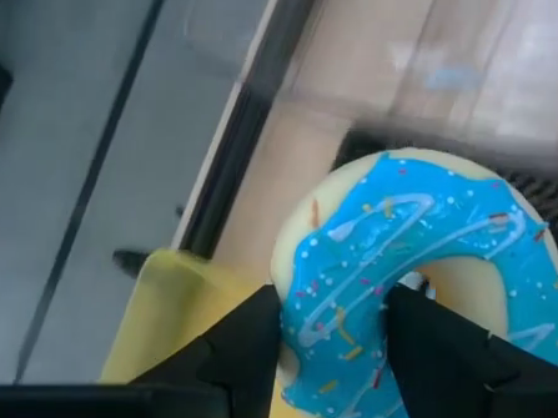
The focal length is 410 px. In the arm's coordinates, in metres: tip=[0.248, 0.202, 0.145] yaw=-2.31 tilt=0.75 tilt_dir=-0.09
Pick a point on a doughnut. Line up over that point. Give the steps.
Doughnut: at (411, 211)
Spot straight below the gripper: (335, 298)
Gap right in the picture: about 0.024 m
Gap up in the picture: about 0.018 m
Picture right, in the arm's axes = (cos(yaw), sin(yaw)) = (cos(-2.31), sin(-2.31)) = (-0.674, -0.739)
Picture up, in the arm's axes = (-sin(yaw), cos(yaw)) = (0.739, -0.674)
Move = gap right * picture right + gap up * picture up = 0.024 * (-0.674, -0.739) + 0.018 * (0.739, -0.674) = (-0.003, -0.030) m
New position = tip + move = (0.248, 0.202) + (-0.003, -0.030) = (0.245, 0.172) m
Distance to move = sqrt((-0.003)^2 + (-0.030)^2) = 0.030 m
Lined up before the move (within 0.02 m)? 0.030 >= 0.02, so no
